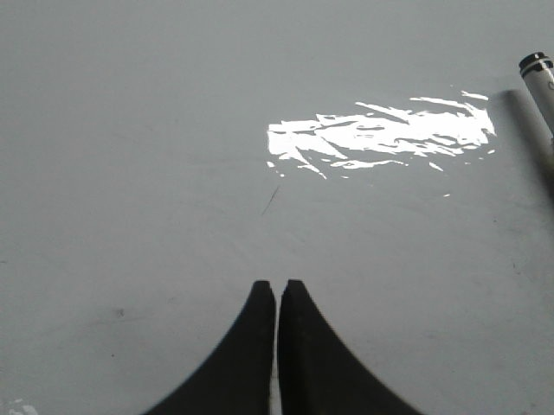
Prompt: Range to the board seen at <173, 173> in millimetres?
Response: 213 millimetres

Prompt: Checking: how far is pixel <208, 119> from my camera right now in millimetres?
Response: 224 millimetres

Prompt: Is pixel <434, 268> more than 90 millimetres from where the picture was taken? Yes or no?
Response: Yes

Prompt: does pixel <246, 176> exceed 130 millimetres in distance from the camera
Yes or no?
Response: Yes

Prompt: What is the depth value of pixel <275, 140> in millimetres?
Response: 221 millimetres

